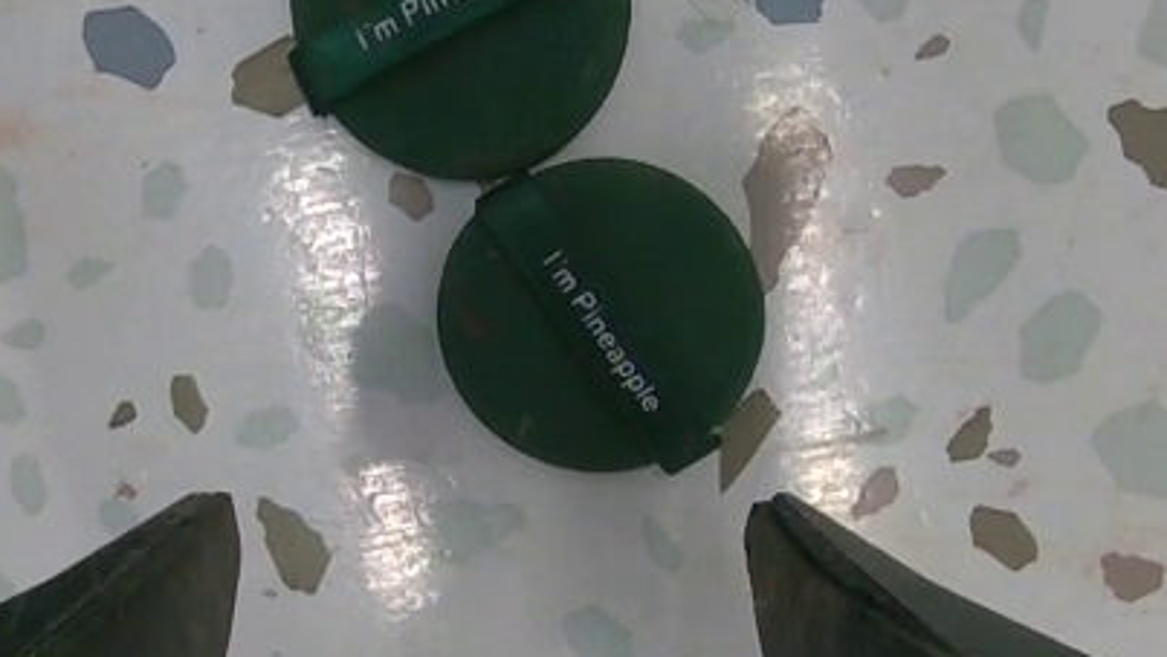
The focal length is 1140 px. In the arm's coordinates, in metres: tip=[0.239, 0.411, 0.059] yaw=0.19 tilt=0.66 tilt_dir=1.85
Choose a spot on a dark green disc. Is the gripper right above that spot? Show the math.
Dark green disc: at (600, 293)
Going straight down, the gripper lands at: (507, 433)
Error right in the picture ≈ 0.015 m
Error up in the picture ≈ 0.025 m
Picture right, in the arm's axes = (cos(yaw), sin(yaw)) = (cos(0.19), sin(0.19)) = (0.982, 0.189)
Picture up, in the arm's axes = (-sin(yaw), cos(yaw)) = (-0.189, 0.982)
Move = error right * picture right + error up * picture up = 0.015 * (0.982, 0.189) + 0.025 * (-0.189, 0.982) = (0.010, 0.027) m
Target = tip + move = (0.239, 0.411) + (0.010, 0.027) = (0.249, 0.438) m
Distance to move = sqrt(0.010^2 + 0.027^2) = 0.029 m
Lined up (within 0.02 m)? 0.029 >= 0.02, so no
